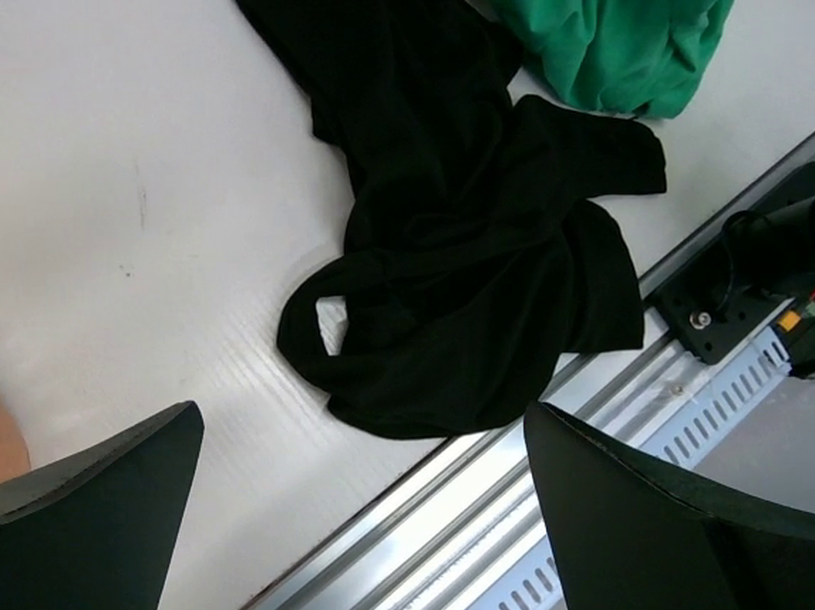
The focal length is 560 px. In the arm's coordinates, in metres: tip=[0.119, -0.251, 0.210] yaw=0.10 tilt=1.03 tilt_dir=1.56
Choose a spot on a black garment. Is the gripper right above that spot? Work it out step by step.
Black garment: pixel (480, 270)
Going straight down, the gripper lands at: (303, 421)
Offset right in the image ≈ 0.102 m
Offset up in the image ≈ 0.090 m
Image right, in the arm's axes = (cos(yaw), sin(yaw)) = (cos(0.10), sin(0.10)) = (0.995, 0.100)
Image up, in the arm's axes = (-sin(yaw), cos(yaw)) = (-0.100, 0.995)
Move = offset right * image right + offset up * image up = 0.102 * (0.995, 0.100) + 0.090 * (-0.100, 0.995) = (0.092, 0.100) m
New position = tip + move = (0.119, -0.251) + (0.092, 0.100) = (0.211, -0.151) m
Distance to move = sqrt(0.092^2 + 0.100^2) = 0.136 m
Lined up (within 0.02 m)? 0.136 >= 0.02, so no
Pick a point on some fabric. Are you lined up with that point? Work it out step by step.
Fabric: pixel (612, 56)
Going straight down, the gripper lands at: (303, 421)
Offset right in the image ≈ 0.202 m
Offset up in the image ≈ 0.247 m
Image right, in the arm's axes = (cos(yaw), sin(yaw)) = (cos(0.10), sin(0.10)) = (0.995, 0.100)
Image up, in the arm's axes = (-sin(yaw), cos(yaw)) = (-0.100, 0.995)
Move = offset right * image right + offset up * image up = 0.202 * (0.995, 0.100) + 0.247 * (-0.100, 0.995) = (0.176, 0.266) m
New position = tip + move = (0.119, -0.251) + (0.176, 0.266) = (0.295, 0.015) m
Distance to move = sqrt(0.176^2 + 0.266^2) = 0.319 m
Lined up (within 0.02 m)? 0.319 >= 0.02, so no
